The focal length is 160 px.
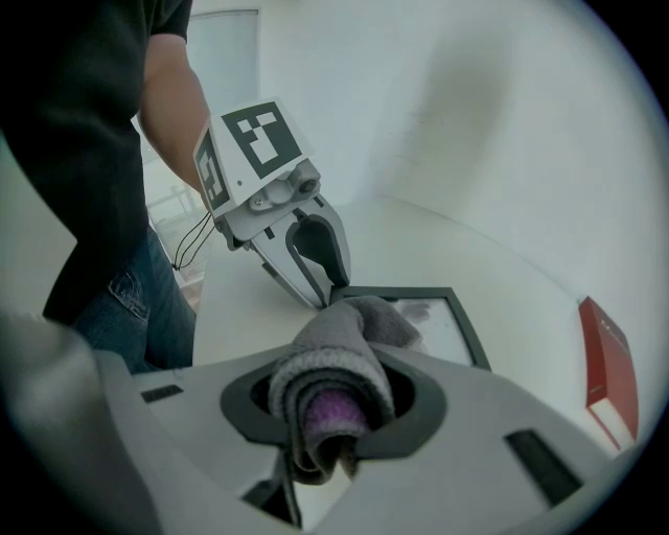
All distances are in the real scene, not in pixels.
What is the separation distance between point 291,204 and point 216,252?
0.732 feet

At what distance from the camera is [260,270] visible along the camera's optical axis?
220 millimetres

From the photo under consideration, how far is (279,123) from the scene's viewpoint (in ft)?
0.32

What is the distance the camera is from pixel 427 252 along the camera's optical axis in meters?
0.26

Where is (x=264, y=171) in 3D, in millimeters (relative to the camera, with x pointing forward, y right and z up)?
(96, -50, 65)

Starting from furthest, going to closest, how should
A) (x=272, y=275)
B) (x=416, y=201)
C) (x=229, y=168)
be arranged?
(x=416, y=201), (x=272, y=275), (x=229, y=168)

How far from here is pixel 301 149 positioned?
4.60 inches

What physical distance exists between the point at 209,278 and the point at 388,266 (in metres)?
0.27

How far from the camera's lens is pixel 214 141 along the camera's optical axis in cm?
6.5

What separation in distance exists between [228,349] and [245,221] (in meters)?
0.12

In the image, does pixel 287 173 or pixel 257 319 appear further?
pixel 257 319

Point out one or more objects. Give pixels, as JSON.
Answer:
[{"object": "grey cloth", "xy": [335, 361]}]

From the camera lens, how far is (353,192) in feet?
2.47

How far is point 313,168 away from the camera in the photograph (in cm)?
12.8

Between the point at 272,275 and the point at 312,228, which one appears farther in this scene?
the point at 312,228

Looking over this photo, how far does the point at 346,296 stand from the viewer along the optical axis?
173mm

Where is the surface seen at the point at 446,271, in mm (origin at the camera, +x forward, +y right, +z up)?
(216, 173, -10)

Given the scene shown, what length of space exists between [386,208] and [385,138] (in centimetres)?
29.8
